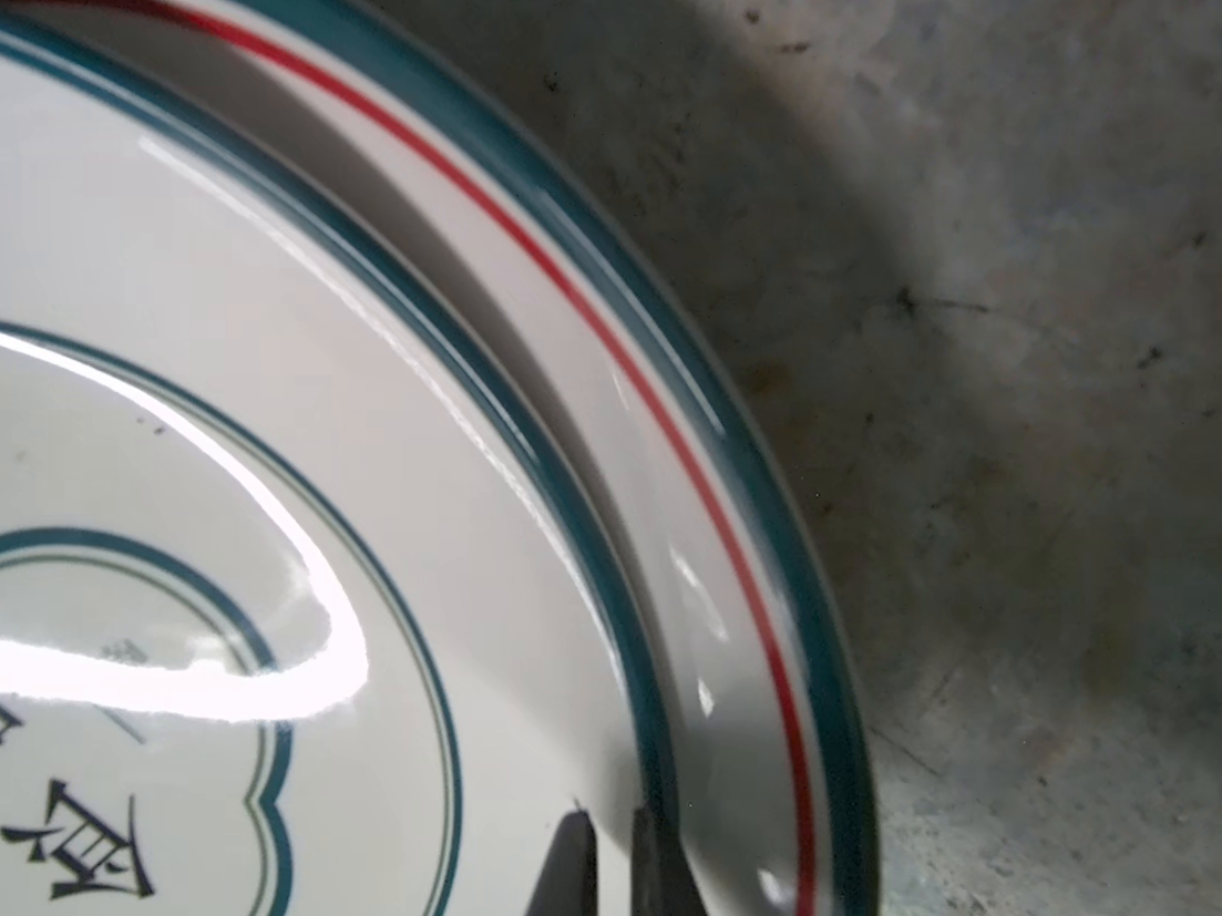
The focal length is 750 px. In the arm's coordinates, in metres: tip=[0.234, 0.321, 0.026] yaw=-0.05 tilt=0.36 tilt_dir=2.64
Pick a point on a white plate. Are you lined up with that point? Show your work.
White plate: pixel (65, 586)
Spot straight below the gripper: (601, 852)
Gap right in the image ≈ -0.076 m
Gap up in the image ≈ 0.026 m
Image right, in the arm's axes = (cos(yaw), sin(yaw)) = (cos(-0.05), sin(-0.05)) = (0.999, -0.050)
Image up, in the arm's axes = (-sin(yaw), cos(yaw)) = (0.050, 0.999)
Move = gap right × image right + gap up × image up = -0.076 × (0.999, -0.050) + 0.026 × (0.050, 0.999) = (-0.075, 0.030) m
Goal = tip + move = (0.234, 0.321) + (-0.075, 0.030) = (0.159, 0.351) m
Distance to move = √((-0.075)² + 0.030²) = 0.081 m
Lined up (within 0.02 m)? 0.081 ≥ 0.02, so no
